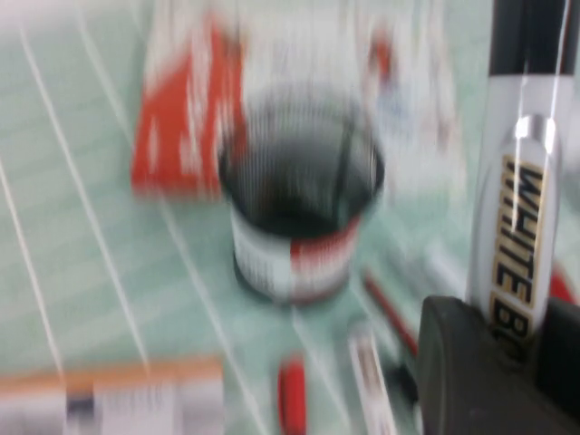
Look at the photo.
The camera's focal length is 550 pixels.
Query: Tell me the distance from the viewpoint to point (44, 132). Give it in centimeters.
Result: about 48.3 cm
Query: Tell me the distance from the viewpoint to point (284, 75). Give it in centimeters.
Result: about 51.2 cm
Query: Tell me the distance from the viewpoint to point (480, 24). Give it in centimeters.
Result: about 56.5 cm
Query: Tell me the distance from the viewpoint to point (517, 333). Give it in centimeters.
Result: about 10.5 cm
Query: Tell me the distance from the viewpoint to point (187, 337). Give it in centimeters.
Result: about 38.0 cm
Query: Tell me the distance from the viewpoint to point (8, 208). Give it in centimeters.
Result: about 44.0 cm
